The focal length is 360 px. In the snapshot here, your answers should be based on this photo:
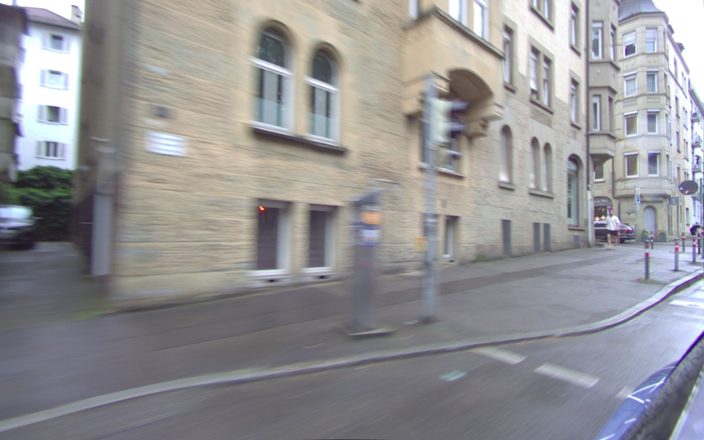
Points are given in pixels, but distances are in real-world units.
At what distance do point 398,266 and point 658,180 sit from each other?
101 ft

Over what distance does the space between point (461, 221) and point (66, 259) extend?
37.1ft

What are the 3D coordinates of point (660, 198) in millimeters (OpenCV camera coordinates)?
(24712, -1288, 28725)

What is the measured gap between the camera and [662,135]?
28.5 m

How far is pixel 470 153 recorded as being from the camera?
1076 centimetres

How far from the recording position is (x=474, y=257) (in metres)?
10.7

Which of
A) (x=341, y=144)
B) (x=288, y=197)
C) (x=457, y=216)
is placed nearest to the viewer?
(x=288, y=197)

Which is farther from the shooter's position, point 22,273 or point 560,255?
point 560,255

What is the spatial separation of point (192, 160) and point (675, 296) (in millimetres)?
9202

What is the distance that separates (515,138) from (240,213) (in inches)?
406

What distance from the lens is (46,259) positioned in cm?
1027

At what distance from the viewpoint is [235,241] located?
6052 mm

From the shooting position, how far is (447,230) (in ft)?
35.3

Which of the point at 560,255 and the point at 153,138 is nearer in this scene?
the point at 153,138

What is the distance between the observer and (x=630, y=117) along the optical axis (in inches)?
1247

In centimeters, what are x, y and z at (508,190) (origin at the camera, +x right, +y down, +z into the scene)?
(538, -82, 1217)

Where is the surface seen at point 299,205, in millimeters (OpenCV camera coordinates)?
(-899, -184, 6897)

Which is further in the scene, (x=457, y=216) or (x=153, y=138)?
(x=457, y=216)

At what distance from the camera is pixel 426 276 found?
844 centimetres

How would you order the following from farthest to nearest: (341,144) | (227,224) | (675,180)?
(675,180), (341,144), (227,224)

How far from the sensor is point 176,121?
5.54 meters

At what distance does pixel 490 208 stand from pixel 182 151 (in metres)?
9.12

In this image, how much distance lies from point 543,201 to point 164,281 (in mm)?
13310
